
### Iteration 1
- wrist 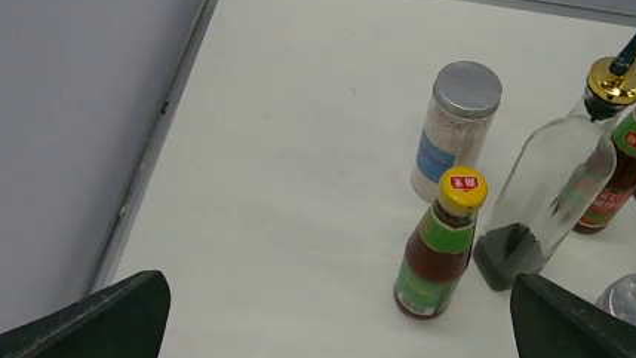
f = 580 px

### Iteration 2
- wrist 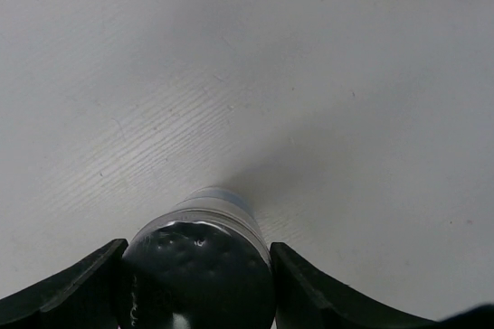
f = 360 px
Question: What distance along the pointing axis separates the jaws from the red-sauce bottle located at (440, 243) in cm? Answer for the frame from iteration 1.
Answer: 16.9

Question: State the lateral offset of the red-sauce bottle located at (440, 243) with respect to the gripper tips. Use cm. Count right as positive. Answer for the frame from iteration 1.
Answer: +6.2

